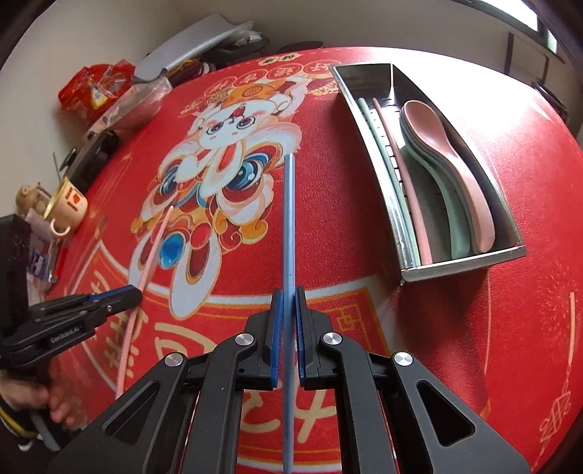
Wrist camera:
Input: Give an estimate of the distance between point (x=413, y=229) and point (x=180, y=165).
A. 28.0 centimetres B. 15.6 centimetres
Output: A
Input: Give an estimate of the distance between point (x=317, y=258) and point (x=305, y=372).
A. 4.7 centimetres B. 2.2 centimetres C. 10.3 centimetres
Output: C
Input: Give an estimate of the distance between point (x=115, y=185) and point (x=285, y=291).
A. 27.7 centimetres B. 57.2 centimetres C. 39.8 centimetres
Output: C
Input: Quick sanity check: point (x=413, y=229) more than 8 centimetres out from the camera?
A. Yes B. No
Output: A
